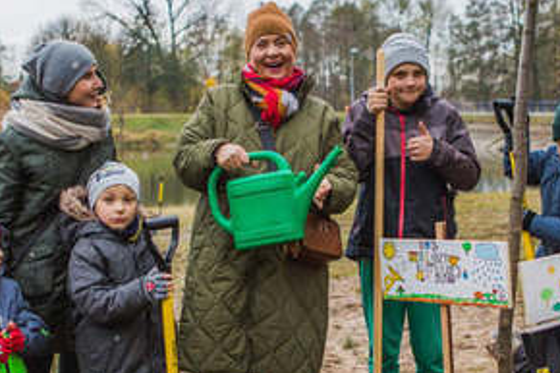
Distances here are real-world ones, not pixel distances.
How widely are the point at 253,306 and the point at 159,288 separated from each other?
0.48m

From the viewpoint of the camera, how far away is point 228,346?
370 centimetres

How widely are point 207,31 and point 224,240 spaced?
176 feet

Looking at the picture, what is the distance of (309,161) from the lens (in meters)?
3.88

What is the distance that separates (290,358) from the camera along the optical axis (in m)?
3.73

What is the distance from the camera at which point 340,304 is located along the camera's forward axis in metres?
8.49

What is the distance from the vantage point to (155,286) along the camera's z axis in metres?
3.47

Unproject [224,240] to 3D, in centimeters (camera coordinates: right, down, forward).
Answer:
(-23, 24, 377)

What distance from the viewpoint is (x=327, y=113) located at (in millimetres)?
3990

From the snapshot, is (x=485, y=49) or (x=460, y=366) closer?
(x=460, y=366)

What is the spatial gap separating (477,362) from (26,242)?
3604 millimetres

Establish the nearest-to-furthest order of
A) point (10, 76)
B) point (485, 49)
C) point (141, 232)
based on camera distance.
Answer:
point (141, 232), point (485, 49), point (10, 76)

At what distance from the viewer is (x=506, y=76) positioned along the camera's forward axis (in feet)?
165

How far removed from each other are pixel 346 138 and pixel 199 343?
126 cm

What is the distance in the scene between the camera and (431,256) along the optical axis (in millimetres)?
3511

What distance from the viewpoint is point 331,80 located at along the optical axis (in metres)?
61.8

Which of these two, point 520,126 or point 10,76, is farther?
point 10,76

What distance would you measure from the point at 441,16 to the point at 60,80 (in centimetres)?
5734

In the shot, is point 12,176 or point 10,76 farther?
point 10,76

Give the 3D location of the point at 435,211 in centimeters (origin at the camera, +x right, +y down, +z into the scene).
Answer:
(76, 12, 414)

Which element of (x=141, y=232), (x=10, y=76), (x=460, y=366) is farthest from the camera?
(x=10, y=76)

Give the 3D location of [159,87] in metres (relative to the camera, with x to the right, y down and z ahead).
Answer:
(-7.26, -5.96, 54.61)

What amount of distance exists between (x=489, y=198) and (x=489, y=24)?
35.3m
